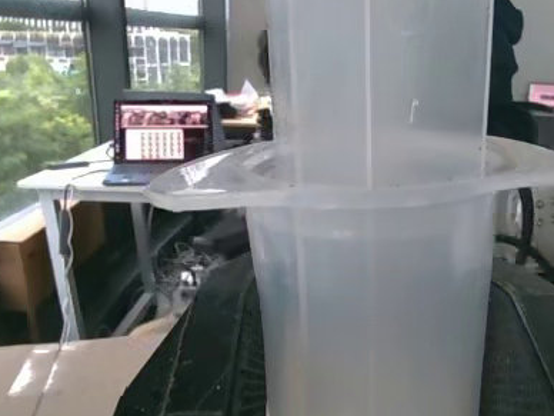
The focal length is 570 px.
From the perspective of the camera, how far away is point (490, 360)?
80mm

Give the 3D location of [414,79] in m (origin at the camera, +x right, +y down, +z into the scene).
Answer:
(0.017, -0.016, 0.069)

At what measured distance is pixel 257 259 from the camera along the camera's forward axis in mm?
82

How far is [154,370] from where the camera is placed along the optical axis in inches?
2.67

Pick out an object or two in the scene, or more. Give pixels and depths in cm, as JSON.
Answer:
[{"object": "barrel", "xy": [376, 322], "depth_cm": 7.4}]

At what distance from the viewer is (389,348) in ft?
0.244

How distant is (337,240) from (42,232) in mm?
1579

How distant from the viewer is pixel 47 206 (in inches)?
55.21

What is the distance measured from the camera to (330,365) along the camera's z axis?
0.254ft

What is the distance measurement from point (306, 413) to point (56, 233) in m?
1.450

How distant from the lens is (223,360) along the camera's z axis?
67 mm

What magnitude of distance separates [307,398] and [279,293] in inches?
0.64

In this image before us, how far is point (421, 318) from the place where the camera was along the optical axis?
73 mm

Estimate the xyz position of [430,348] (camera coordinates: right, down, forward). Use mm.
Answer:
(21, 19, 75)

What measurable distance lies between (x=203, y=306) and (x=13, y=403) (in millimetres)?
552
